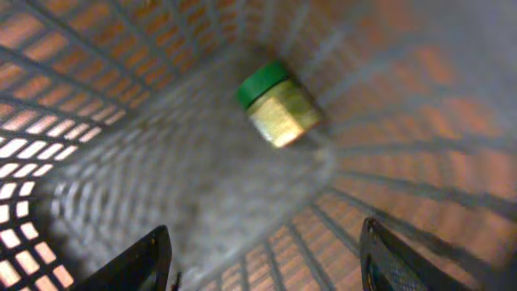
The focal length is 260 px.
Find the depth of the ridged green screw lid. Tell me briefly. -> About 28.2 centimetres from the camera.
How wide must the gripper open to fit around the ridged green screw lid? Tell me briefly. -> About 2.2 centimetres, judging by the image.
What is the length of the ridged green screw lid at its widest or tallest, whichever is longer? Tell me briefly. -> 6.2 centimetres, roughly.
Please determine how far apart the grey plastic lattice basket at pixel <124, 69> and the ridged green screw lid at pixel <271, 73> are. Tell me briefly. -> Around 14.7 centimetres, point to point.
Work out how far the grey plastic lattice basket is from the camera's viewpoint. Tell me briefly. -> 25.4 centimetres, roughly.
